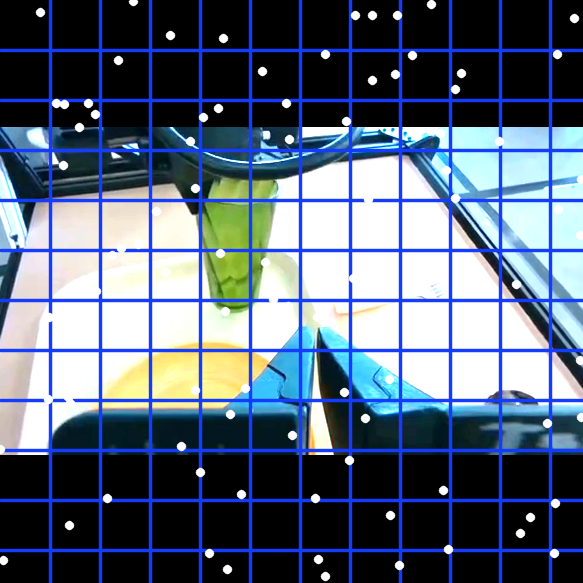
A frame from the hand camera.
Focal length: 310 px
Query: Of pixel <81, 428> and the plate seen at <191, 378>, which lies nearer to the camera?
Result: Pixel <81, 428>.
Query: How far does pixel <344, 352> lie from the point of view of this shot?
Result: 8.2 centimetres.
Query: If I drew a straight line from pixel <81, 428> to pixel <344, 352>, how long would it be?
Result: 6.1 centimetres.
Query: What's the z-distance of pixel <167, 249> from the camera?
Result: 53.8 centimetres.
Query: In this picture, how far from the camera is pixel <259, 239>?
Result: 34.6 centimetres.
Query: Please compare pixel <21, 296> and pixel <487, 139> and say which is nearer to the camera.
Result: Pixel <21, 296>.
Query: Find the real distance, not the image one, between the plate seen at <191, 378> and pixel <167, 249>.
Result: 24.9 centimetres.
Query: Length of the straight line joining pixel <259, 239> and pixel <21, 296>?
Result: 40.0 centimetres.
